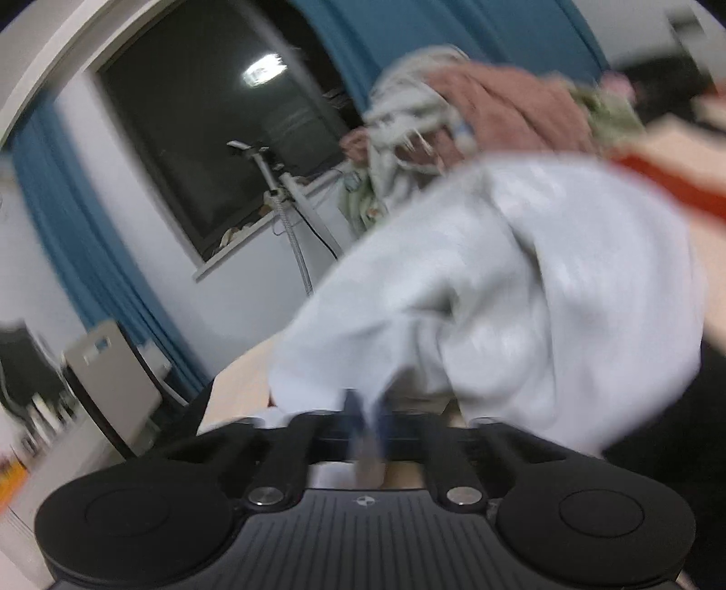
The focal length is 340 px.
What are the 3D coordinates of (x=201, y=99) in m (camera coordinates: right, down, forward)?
(-0.778, -1.030, 1.213)

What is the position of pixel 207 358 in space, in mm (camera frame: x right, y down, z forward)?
(-789, 199, 1544)

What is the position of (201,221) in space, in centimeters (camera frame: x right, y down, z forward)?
(-77.6, -45.3, 141.4)

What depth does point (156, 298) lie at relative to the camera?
1412mm

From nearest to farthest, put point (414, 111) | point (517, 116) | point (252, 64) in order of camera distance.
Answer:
1. point (517, 116)
2. point (414, 111)
3. point (252, 64)

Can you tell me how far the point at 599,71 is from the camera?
107.2cm

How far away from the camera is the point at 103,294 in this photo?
1295 mm

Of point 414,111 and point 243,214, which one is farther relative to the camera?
point 243,214

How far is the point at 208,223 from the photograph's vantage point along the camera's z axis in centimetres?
142.0

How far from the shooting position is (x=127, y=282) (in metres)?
1.328

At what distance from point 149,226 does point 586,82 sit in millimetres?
2247

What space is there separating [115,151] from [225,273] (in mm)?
898

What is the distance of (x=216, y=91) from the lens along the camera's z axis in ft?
3.967

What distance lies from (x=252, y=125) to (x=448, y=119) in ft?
3.127

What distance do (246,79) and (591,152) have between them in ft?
4.700

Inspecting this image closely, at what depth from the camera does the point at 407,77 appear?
2.615ft

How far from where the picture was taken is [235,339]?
1.521m

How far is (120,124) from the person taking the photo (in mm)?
1153

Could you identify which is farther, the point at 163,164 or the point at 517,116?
the point at 163,164

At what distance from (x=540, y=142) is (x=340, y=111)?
97.5 cm

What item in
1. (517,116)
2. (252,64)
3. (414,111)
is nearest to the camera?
(517,116)

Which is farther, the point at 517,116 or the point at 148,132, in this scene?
the point at 148,132

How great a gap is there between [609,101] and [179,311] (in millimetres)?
1966
